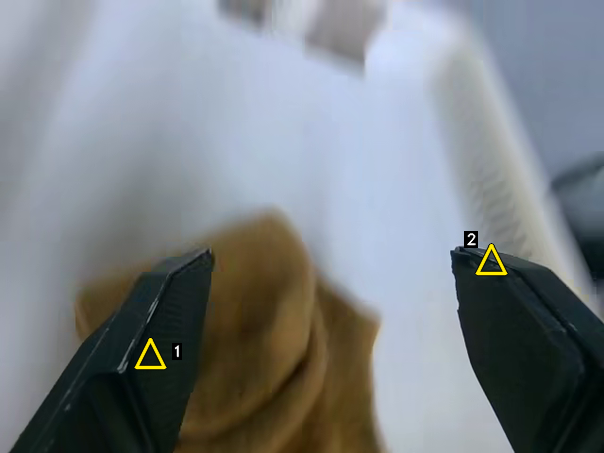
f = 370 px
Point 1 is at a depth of 2.5 inches.
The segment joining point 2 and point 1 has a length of 2.9 inches.
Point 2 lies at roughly 3.2 inches from the camera.
